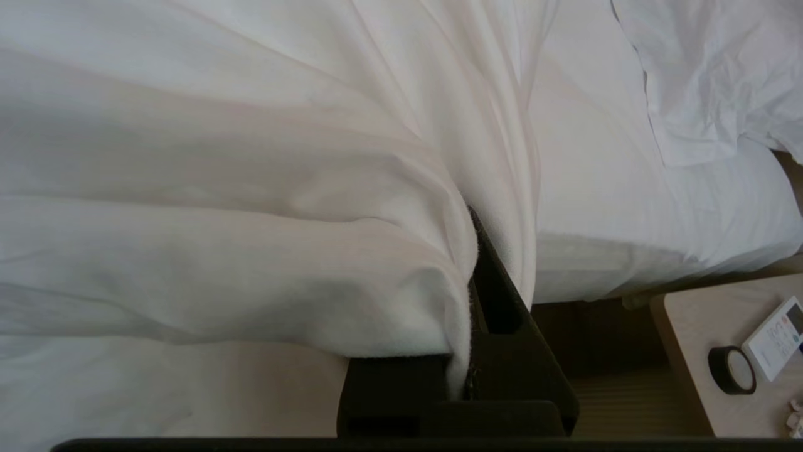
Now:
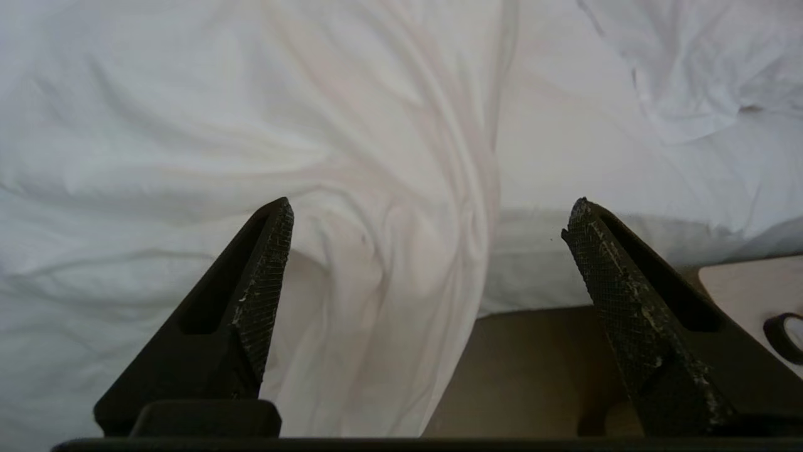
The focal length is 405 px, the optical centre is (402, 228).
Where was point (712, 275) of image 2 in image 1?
[674, 301]
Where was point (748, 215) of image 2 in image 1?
[716, 246]
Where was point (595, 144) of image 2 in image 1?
[604, 157]
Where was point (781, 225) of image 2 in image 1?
[738, 257]
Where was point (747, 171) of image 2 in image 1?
[726, 202]
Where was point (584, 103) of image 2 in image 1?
[598, 105]
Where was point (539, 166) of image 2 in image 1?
[548, 179]
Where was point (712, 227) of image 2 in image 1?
[687, 256]
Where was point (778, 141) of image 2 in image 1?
[754, 173]
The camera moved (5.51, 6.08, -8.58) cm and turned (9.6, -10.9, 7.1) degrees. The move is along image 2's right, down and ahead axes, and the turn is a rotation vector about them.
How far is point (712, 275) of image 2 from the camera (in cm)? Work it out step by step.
In image 1: (674, 301)
Lens distortion: small
Corrected for the turn = (674, 301) rotated by (-9.6, 10.9, -7.1) degrees = (834, 346)
Parallax in x = 834 - 712 = 122 px
Pixels from centre = 834 - 402 = 432 px
Depth = (focal length * move right - pixels from centre * move ahead) / parallax = (405 * 5.51 - 432 * (-8.58)) / 122 = (2231.55 - (-3706.56)) / 122 = 5938.11 / 122 = 48.7 cm
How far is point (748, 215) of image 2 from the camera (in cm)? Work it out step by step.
In image 1: (716, 246)
Lens distortion: small
Corrected for the turn = (716, 246) rotated by (-9.6, 10.9, -7.1) degrees = (874, 272)
Parallax in x = 874 - 748 = 126 px
Pixels from centre = 874 - 402 = 472 px
Depth = (focal length * move right - pixels from centre * move ahead) / parallax = (405 * 5.51 - 472 * (-8.58)) / 126 = (2231.55 - (-4049.76)) / 126 = 6281.31 / 126 = 49.9 cm
